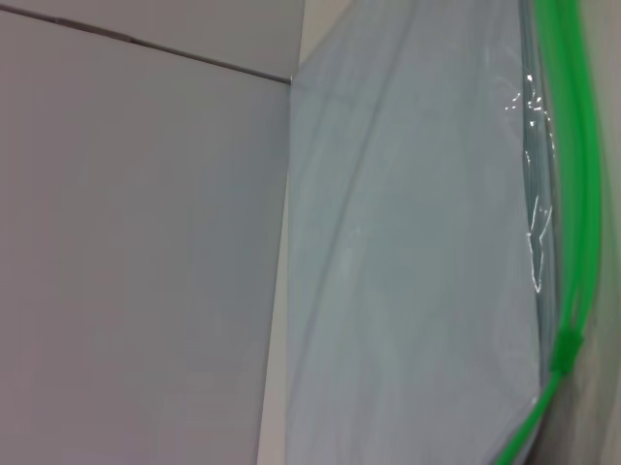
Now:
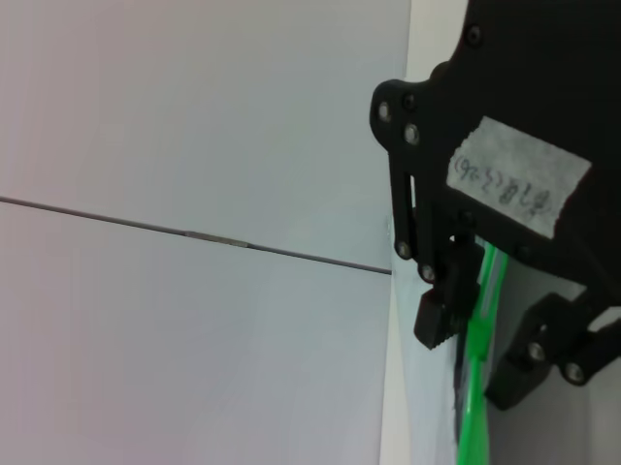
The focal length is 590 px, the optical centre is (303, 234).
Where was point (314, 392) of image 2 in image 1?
[208, 203]
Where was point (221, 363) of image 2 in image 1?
[104, 168]
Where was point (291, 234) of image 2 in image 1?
[181, 31]
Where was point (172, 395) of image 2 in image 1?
[48, 198]
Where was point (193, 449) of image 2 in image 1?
[75, 255]
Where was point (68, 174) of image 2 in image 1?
out of view
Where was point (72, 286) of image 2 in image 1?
out of view
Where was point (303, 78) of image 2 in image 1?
out of view
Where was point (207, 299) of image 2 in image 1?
[84, 98]
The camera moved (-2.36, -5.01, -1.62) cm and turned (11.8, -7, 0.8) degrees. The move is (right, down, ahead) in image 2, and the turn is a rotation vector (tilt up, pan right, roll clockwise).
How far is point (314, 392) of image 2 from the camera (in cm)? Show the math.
Match in image 1: (208, 203)
Lens distortion: small
With the camera's turn undone = (208, 203) rotated by (-11.8, 7, -0.8) degrees = (281, 326)
Disparity in y = 326 - 392 = -66 px
Pixels from centre = 326 - 234 = 92 px
Depth = (focal length * move down - pixels from centre * move ahead) / disparity = (590 * (-5.01) - 92 * (-1.62)) / (-66) = (-2955.9 - (-149.04)) / (-66) = -2806.86 / (-66) = 42.5 cm
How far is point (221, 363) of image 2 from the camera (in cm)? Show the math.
Match in image 1: (104, 168)
Lens distortion: small
With the camera's turn undone = (104, 168) rotated by (-11.8, 7, -0.8) degrees = (182, 292)
Disparity in y = 292 - 363 = -71 px
Pixels from centre = 292 - 234 = 58 px
Depth = (focal length * move down - pixels from centre * move ahead) / disparity = (590 * (-5.01) - 58 * (-1.62)) / (-71) = (-2955.9 - (-93.96)) / (-71) = -2861.94 / (-71) = 40.3 cm
